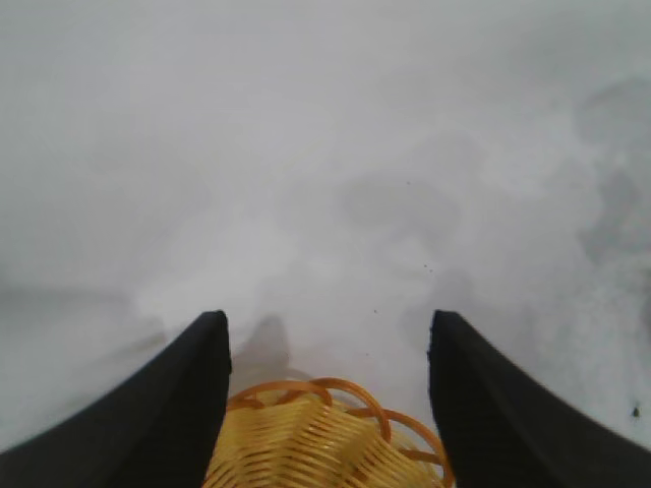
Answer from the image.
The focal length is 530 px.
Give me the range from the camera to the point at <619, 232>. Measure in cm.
33.2 centimetres.
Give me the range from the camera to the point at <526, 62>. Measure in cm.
34.9 centimetres.
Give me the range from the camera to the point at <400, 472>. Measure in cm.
21.4 centimetres.
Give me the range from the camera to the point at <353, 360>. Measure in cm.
25.6 centimetres.
